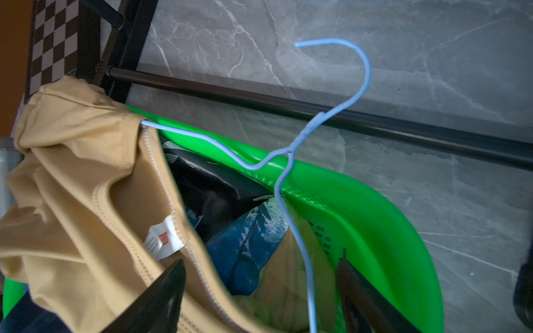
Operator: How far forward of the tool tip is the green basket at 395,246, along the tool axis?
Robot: about 14 mm
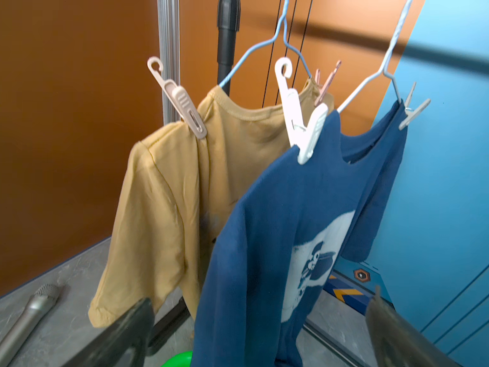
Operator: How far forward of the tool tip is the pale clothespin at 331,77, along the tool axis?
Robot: about 353 mm
